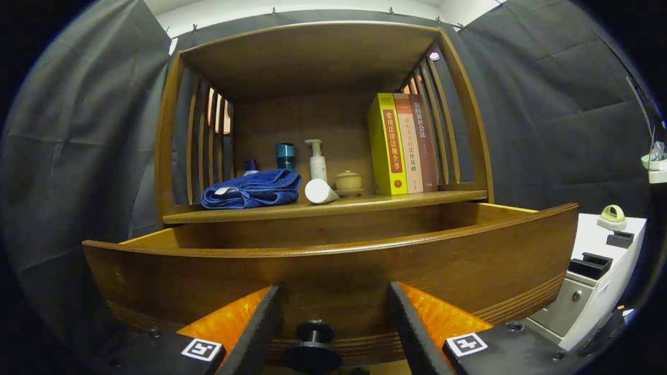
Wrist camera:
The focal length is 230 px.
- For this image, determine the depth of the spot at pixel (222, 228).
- 43.1 cm.
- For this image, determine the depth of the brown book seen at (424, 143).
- 52.1 cm.
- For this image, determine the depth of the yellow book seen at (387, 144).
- 52.2 cm.
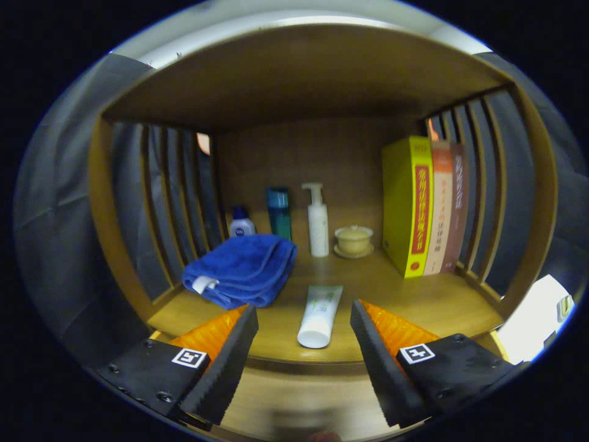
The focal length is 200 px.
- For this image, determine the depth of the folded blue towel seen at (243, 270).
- 28.8 cm.
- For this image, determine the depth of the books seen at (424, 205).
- 27.7 cm.
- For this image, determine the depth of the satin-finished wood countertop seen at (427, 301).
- 23.4 cm.
